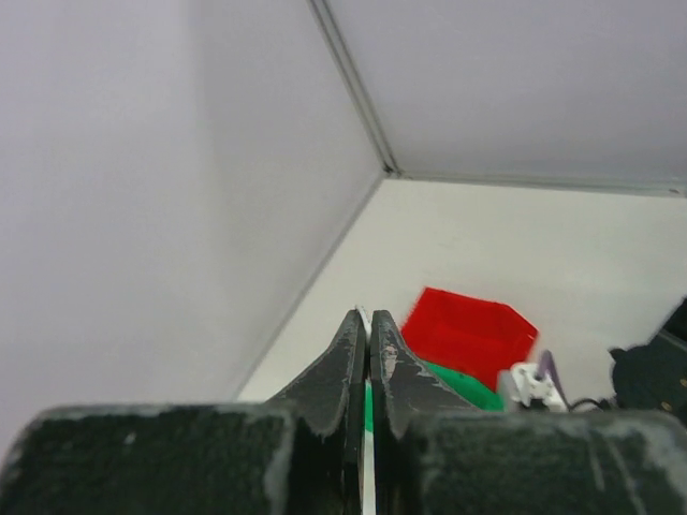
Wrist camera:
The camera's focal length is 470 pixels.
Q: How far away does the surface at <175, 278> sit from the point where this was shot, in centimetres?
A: 76.4 cm
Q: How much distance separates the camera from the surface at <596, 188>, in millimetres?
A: 850 mm
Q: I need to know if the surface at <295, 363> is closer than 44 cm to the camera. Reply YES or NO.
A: NO
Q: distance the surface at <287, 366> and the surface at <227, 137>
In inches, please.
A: 16.4 in
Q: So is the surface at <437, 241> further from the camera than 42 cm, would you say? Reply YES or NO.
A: YES
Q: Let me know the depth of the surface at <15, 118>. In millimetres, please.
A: 574 mm
